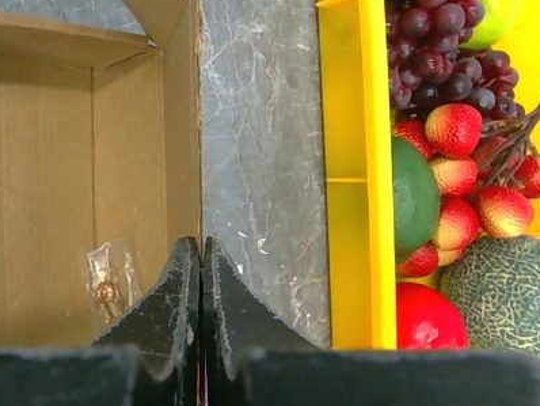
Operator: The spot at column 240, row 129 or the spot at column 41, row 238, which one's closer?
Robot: the spot at column 41, row 238
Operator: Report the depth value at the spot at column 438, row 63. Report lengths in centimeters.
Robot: 38.7 cm
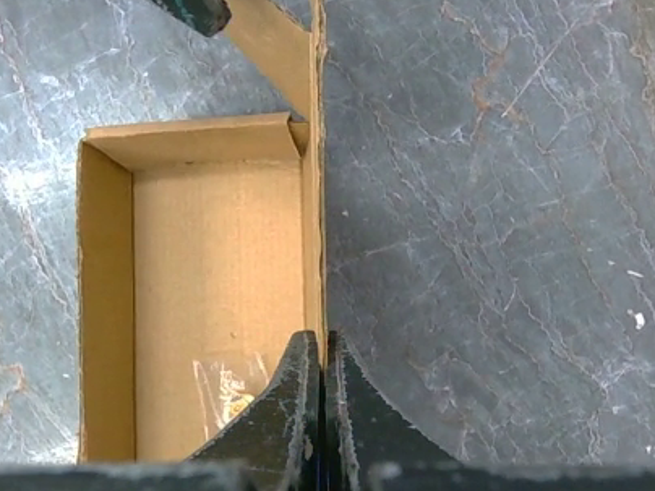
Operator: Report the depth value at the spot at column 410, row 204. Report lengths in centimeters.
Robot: 31.8 cm
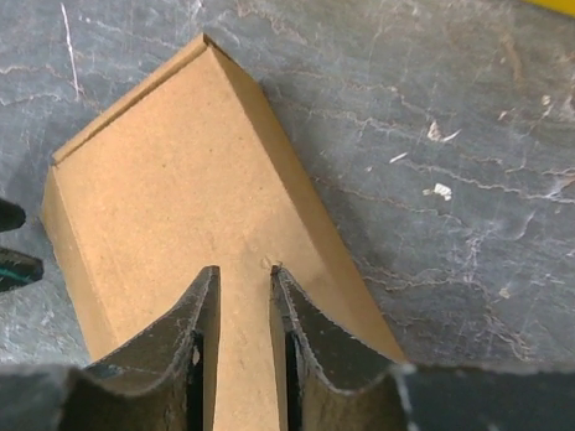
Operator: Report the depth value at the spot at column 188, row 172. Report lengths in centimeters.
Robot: 18.5 cm
